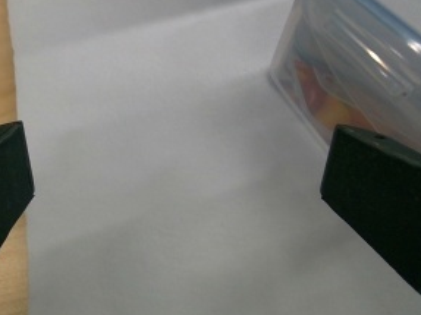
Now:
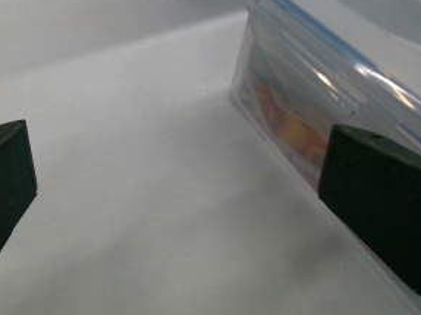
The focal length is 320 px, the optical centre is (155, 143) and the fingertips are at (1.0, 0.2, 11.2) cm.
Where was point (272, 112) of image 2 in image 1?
[312, 93]
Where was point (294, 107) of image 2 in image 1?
[338, 88]
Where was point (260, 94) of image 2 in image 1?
[301, 75]
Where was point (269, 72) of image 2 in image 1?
[315, 52]
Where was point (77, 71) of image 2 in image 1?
[116, 45]
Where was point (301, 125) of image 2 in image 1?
[343, 106]
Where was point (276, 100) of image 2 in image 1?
[319, 81]
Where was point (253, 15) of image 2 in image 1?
out of view
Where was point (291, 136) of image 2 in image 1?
[330, 119]
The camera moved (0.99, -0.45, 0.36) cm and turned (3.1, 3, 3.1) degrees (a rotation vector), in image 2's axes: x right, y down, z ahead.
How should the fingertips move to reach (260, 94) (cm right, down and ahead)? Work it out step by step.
In image 1: (301, 75)
Lens distortion: small
With the camera's turn undone = (301, 75) rotated by (-3.1, -3, -3.1) degrees = (277, 87)
Disparity in x = 277 - 260 = 17 px
Pixels from centre = 277 - 155 = 122 px
Depth = (focal length * move right - pixels from centre * move ahead) / disparity = (320 * 0.99 - 122 * 0.36) / 17 = (316.8 - 43.92) / 17 = 272.88 / 17 = 16.1 cm
Right of the camera = (x - centre x) * depth / focal length = (260 - 155) * 16.1 / 320 = 5.3 cm
Down from the camera = (y - centre y) * depth / focal length = (94 - 143) * 16.1 / 320 = -2.5 cm
Offset = (right, down, depth) - fingertips = (5.3, -2.5, 16.1) - (1.0, 0.2, 11.2) = (4.3, -2.7, 4.9) cm
Would closing now pinch that exact spot? no
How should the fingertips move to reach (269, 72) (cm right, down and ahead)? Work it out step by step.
In image 1: (315, 52)
Lens distortion: small
With the camera's turn undone = (315, 52) rotated by (-3.1, -3, -3.1) degrees = (288, 65)
Disparity in x = 288 - 269 = 19 px
Pixels from centre = 288 - 155 = 133 px
Depth = (focal length * move right - pixels from centre * move ahead) / disparity = (320 * 0.99 - 133 * 0.36) / 19 = (316.8 - 47.88) / 19 = 268.92 / 19 = 14.2 cm
Right of the camera = (x - centre x) * depth / focal length = (269 - 155) * 14.2 / 320 = 5.1 cm
Down from the camera = (y - centre y) * depth / focal length = (72 - 143) * 14.2 / 320 = -3.2 cm
Offset = (right, down, depth) - fingertips = (5.1, -3.2, 14.2) - (1.0, 0.2, 11.2) = (4.1, -3.4, 3.0) cm
Would closing now pinch that exact spot? no
